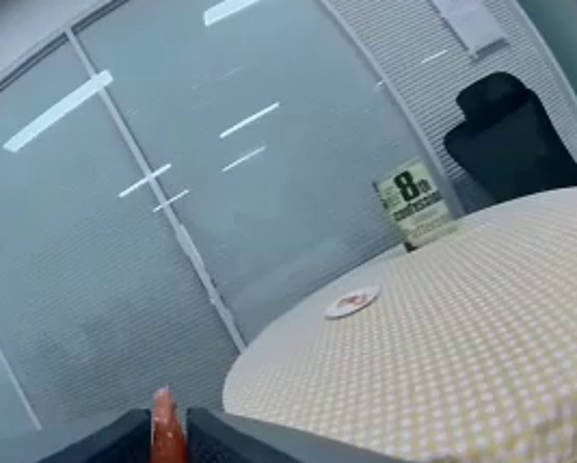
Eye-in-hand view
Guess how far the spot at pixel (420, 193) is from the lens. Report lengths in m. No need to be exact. 1.1 m.
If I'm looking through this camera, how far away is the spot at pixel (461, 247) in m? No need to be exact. 0.9 m.
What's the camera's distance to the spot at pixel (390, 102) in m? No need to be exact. 1.5 m.
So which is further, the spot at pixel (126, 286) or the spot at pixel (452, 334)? The spot at pixel (126, 286).
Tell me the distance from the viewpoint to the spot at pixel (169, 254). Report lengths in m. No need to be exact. 1.3 m.
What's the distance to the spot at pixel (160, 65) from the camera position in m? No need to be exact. 1.3 m.
